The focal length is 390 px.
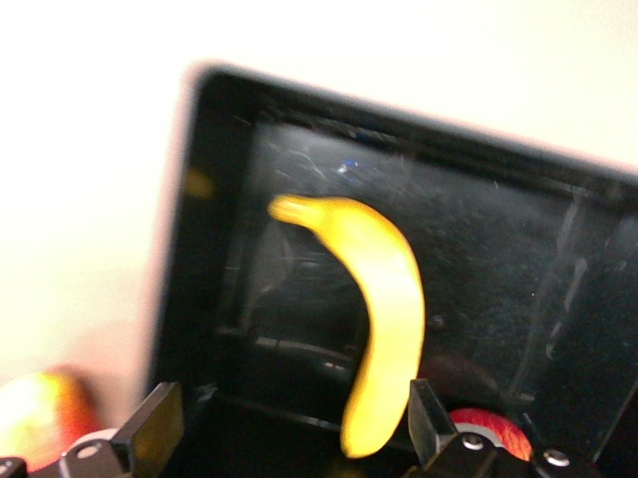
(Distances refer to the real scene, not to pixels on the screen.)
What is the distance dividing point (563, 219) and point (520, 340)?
0.087 metres

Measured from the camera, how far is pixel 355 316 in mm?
273

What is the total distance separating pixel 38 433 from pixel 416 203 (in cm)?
32.0

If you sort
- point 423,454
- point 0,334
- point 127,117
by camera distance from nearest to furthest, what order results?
point 423,454, point 127,117, point 0,334

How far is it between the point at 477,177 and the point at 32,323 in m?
0.350

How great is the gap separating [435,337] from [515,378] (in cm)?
6.7

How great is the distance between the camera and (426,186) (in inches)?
9.61

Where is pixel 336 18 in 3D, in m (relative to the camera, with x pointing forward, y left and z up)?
(0.226, -0.008, 0.132)

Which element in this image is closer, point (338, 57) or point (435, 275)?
point (338, 57)

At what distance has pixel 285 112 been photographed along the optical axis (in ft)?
0.780

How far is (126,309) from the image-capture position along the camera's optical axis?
29.4 centimetres

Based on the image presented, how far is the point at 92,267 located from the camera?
286 mm

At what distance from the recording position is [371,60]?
23.0 centimetres

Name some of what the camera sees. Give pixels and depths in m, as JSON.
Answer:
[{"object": "apple", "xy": [510, 436], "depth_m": 0.247}, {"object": "yellow banana", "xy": [384, 319], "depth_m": 0.230}, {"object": "box floor", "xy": [478, 259], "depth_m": 0.253}]

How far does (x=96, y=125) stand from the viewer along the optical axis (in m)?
0.256

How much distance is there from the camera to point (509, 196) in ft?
0.788

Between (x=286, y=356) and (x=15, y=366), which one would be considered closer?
(x=286, y=356)

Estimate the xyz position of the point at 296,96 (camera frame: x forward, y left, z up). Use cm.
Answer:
(19.9, 1.3, 7.6)
